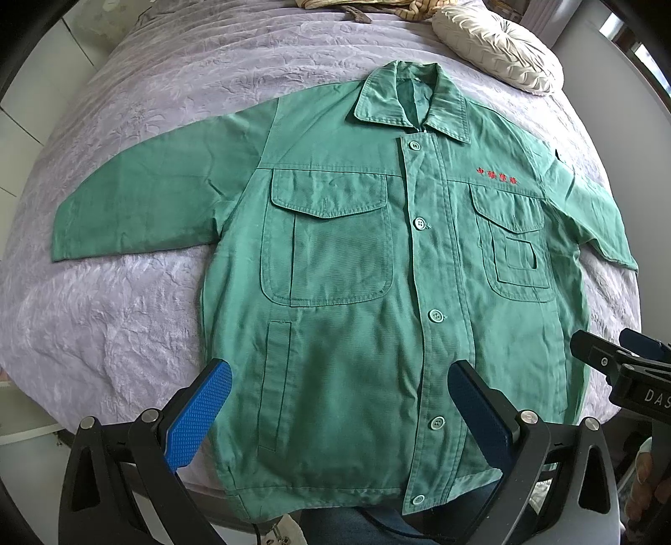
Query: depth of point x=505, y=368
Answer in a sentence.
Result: Measured from the camera, point x=505, y=368 is 0.228 m away.
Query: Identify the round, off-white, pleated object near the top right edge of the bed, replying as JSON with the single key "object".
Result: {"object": "cushion"}
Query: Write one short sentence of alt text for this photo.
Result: A green work jacket lies spread out on a pale lavender bed in front of a black two-jawed gripper.
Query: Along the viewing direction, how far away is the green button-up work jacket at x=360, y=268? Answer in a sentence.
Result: Along the camera's viewing axis, the green button-up work jacket at x=360, y=268 is 0.263 m out.
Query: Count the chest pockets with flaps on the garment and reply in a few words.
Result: Two chest pockets
